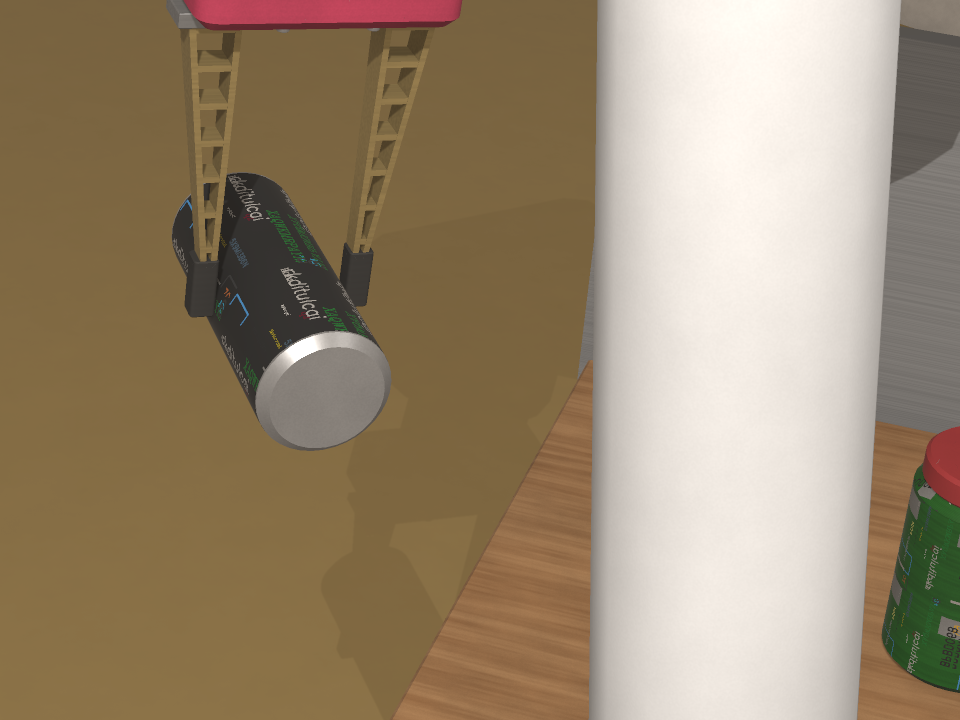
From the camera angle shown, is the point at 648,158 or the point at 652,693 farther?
the point at 652,693

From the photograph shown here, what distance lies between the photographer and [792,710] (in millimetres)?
623

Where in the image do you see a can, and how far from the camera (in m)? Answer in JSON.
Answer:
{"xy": [288, 320], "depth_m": 0.812}

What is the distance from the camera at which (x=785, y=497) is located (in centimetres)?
59.7

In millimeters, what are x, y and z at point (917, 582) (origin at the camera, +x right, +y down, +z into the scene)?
(229, 117, 1146)

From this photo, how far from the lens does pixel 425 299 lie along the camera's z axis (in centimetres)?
299.4

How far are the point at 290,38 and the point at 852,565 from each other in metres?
3.302

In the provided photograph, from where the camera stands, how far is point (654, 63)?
0.565 m

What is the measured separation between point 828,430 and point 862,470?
25 millimetres

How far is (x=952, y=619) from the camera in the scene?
3.733 feet

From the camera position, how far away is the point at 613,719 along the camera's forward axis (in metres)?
0.643

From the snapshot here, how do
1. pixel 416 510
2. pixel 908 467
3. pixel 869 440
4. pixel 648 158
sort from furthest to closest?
1. pixel 416 510
2. pixel 908 467
3. pixel 869 440
4. pixel 648 158

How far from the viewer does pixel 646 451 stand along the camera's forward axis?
1.979 feet

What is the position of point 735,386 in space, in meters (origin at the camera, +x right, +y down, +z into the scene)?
(0.068, 0.007, 0.585)

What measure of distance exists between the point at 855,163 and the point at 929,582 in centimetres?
60.6

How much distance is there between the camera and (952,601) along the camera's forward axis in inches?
44.63

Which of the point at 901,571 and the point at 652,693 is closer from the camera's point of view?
the point at 652,693

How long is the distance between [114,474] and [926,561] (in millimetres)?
1545
